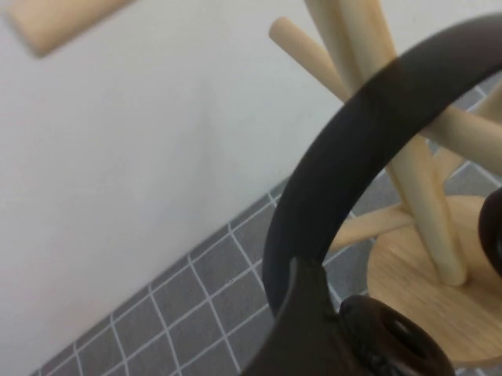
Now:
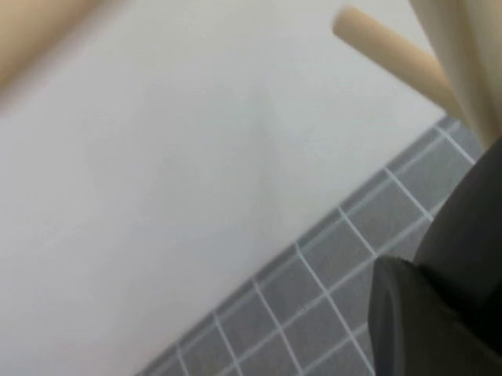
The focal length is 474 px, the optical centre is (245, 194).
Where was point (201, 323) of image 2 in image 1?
[136, 293]
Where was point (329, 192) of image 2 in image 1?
[260, 177]
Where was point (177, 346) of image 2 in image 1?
[111, 316]
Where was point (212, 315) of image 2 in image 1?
[147, 287]
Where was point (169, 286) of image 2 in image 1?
[107, 255]
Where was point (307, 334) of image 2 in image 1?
[232, 303]
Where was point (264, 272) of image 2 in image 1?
[198, 248]
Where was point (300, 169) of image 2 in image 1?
[235, 154]
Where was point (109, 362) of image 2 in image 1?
[43, 327]
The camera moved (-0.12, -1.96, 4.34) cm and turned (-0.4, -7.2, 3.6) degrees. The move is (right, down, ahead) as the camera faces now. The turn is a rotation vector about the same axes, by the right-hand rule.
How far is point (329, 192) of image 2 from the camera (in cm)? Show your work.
Match in image 1: (260, 177)
Lens distortion: small
Corrected for the turn = (260, 177) rotated by (0.4, 7.2, -3.6) degrees = (319, 171)
Shift in y = 171 - 192 = -21 px
Pixels from centre = 171 - 194 = -23 px
Depth = (focal length · move down - pixels from centre · move ahead) / shift = (474 · (-1.96) - (-23) · 4.34) / (-21) = (-929.04 - (-99.82)) / (-21) = -829.22 / (-21) = 39.5 cm
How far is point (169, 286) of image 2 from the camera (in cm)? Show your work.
Match in image 1: (107, 255)
Lens distortion: small
Corrected for the turn = (107, 255) rotated by (0.4, 7.2, -3.6) degrees = (174, 256)
Shift in y = 256 - 286 = -30 px
Pixels from centre = 256 - 194 = 62 px
Depth = (focal length · move down - pixels from centre · move ahead) / shift = (474 · (-1.96) - 62 · 4.34) / (-30) = (-929.04 - 269.08) / (-30) = -1198.12 / (-30) = 39.9 cm
